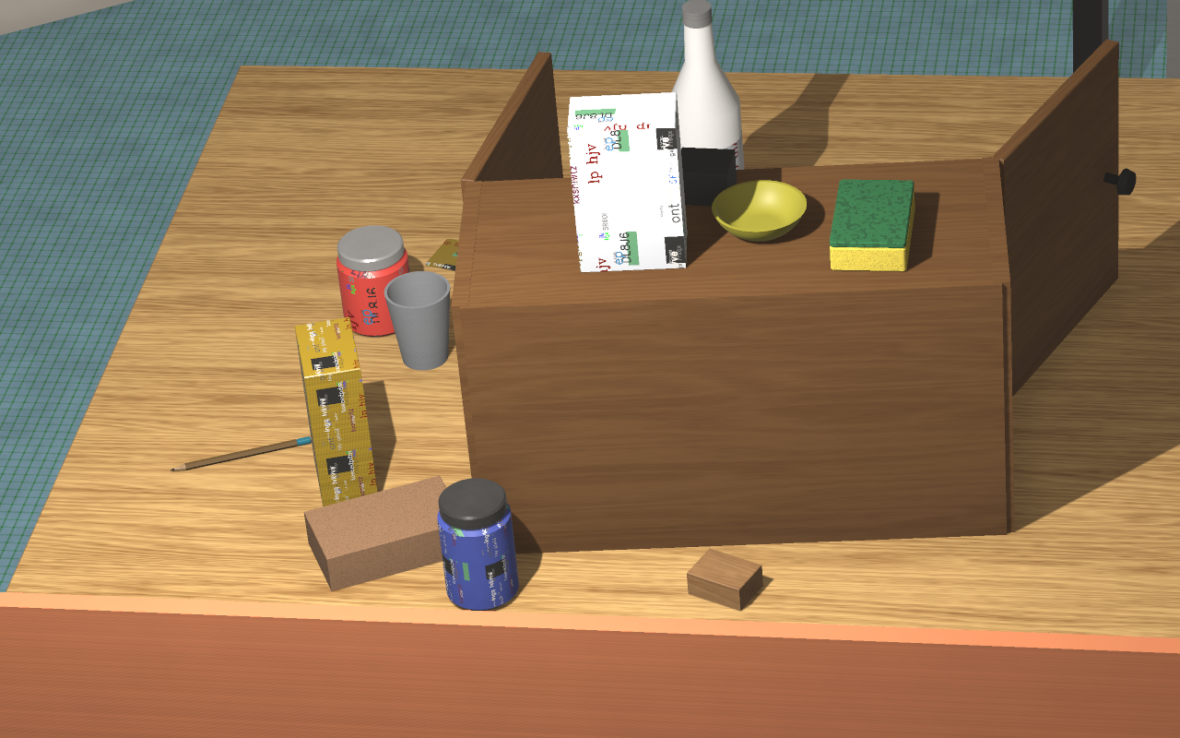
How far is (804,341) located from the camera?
11.477ft

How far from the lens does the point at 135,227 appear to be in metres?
5.830

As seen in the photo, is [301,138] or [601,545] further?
[301,138]

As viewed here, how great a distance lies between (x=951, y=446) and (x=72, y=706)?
0.847m

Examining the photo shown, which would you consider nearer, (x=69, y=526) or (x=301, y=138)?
(x=69, y=526)

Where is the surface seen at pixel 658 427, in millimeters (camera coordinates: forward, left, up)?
(3560, -64, -55)

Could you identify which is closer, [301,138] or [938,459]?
[938,459]

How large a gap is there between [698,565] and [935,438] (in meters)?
0.251

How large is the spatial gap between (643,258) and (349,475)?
0.401 metres

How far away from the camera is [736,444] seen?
3.568 m

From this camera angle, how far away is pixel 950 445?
356.0 centimetres

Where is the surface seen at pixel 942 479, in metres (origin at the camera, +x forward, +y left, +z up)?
(3.583, -0.332, -0.104)

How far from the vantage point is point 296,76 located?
4.426m

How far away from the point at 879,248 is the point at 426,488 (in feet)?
1.716

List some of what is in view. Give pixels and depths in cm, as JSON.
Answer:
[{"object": "pencil", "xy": [243, 454], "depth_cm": 381.1}, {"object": "jar", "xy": [477, 544], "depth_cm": 353.3}]

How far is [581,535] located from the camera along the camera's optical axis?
3.637 m

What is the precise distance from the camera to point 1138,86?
13.986 feet

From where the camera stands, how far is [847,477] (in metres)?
3.586
